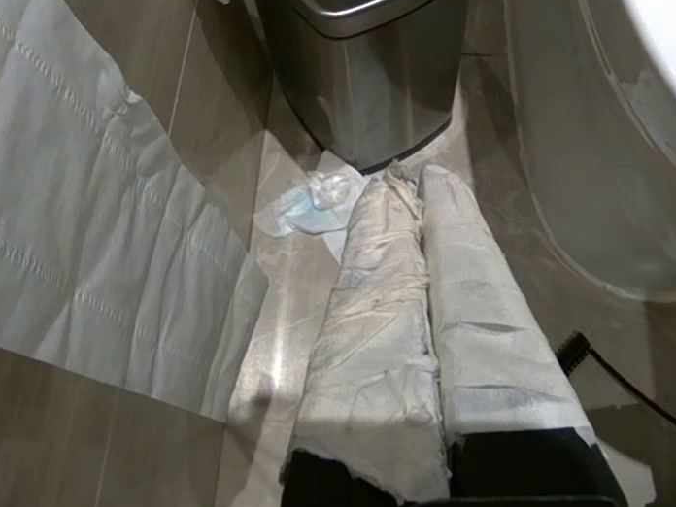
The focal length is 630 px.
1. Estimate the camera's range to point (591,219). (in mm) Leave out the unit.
658
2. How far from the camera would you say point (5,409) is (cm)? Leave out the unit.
33.6
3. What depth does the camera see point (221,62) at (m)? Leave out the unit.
0.650
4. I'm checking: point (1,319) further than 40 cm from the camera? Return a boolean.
False
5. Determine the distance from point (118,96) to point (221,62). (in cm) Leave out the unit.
45.0
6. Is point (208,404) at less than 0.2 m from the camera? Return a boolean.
False
